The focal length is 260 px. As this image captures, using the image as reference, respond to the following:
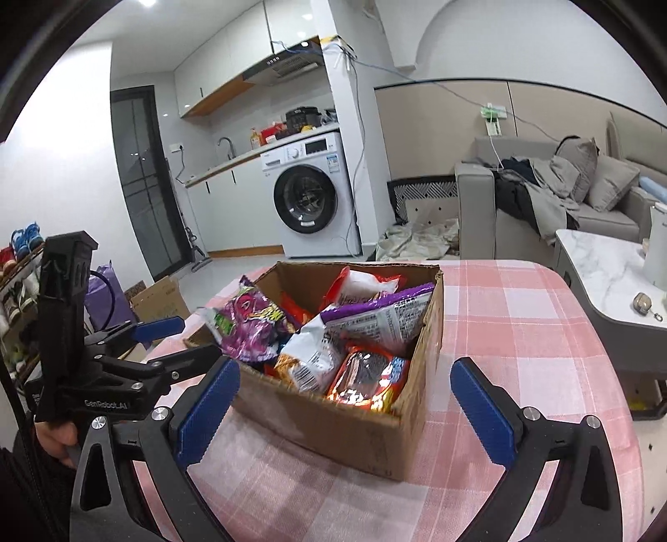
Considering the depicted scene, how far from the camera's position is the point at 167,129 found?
1842 millimetres

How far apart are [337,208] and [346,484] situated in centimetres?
163.7

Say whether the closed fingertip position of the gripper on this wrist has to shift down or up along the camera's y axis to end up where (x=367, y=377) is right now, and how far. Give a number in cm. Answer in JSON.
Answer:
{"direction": "down", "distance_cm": 2.1}

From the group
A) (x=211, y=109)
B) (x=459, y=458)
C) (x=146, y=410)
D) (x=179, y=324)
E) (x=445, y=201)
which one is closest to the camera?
(x=146, y=410)

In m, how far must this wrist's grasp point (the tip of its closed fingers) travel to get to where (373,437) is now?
0.042

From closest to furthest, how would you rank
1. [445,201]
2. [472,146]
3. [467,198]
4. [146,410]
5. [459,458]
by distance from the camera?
[146,410], [459,458], [467,198], [472,146], [445,201]

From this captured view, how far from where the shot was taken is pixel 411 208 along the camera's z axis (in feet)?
6.609

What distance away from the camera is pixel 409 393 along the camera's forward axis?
0.113m

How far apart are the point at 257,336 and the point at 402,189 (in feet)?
6.623

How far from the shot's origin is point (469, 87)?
4.289 ft

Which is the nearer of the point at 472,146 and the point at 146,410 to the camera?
the point at 146,410

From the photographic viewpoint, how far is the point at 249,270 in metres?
2.043

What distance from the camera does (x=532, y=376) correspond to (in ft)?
0.639

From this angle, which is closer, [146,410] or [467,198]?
[146,410]

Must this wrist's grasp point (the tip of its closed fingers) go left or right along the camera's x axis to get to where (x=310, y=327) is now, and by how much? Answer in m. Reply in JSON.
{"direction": "left", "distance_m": 0.030}

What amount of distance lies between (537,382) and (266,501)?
0.265 m

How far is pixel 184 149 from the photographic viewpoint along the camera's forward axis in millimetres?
2129

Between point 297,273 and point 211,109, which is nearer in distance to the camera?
point 297,273

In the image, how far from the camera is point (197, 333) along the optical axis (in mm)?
201

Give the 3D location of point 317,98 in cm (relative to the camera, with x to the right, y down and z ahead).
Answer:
(-25.0, -171.9, 182.6)

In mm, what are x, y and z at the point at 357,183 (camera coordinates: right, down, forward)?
(78, -681, 1545)

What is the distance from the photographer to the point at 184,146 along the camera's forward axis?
6.953 feet

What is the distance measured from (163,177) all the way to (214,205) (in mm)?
714

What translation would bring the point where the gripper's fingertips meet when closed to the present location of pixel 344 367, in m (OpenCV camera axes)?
(-0.002, 0.019, 0.049)

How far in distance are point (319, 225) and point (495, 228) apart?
1109 millimetres

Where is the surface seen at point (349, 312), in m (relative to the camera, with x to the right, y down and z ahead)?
(0.002, 0.017, 0.184)

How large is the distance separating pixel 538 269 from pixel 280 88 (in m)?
2.651
